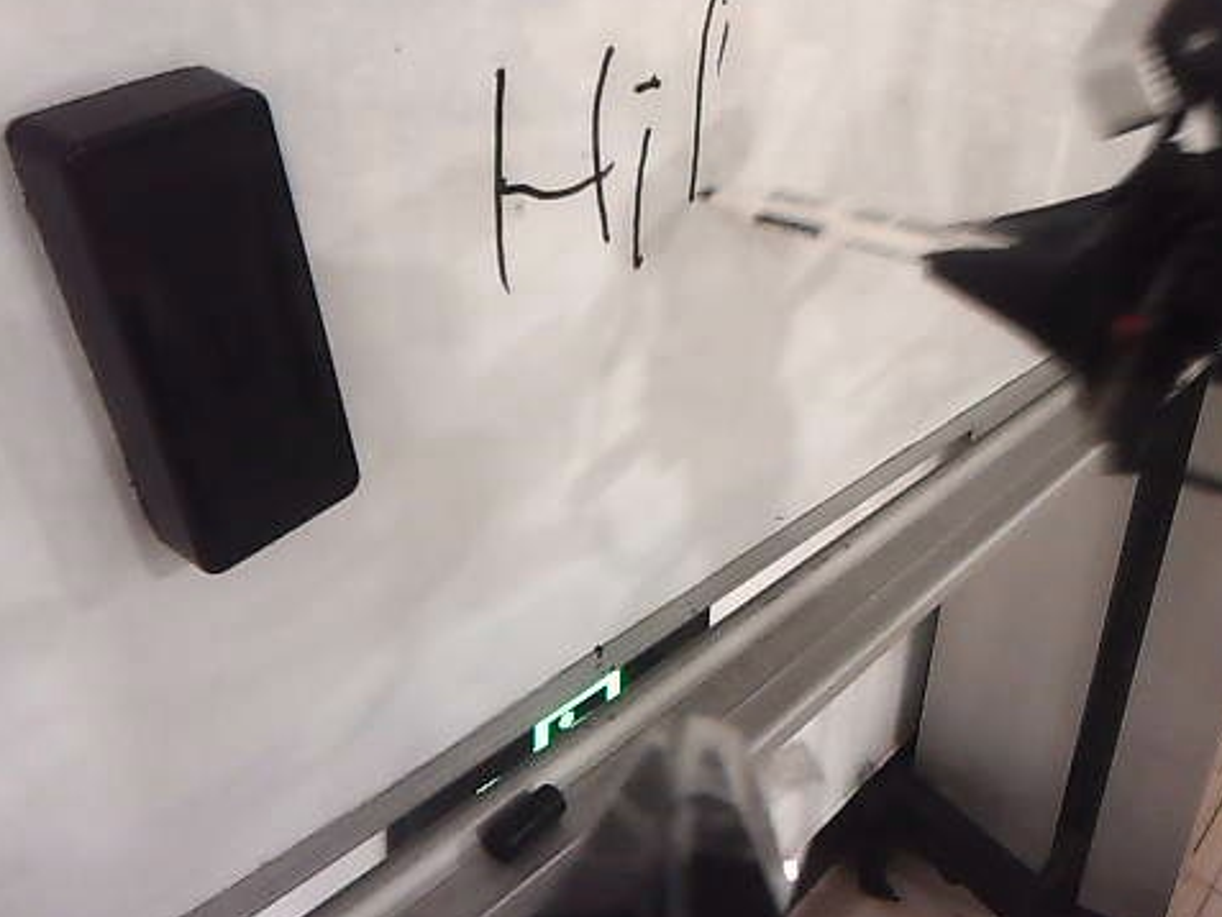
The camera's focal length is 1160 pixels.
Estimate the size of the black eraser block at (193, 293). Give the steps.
True span ≈ 12.6 cm
Endpoints: (124, 85), (276, 540)
Apparent span = √((276 - 124)² + (540 - 85)²) = 480 px
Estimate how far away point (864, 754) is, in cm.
163.1
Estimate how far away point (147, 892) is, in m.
0.365
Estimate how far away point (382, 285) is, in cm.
35.4
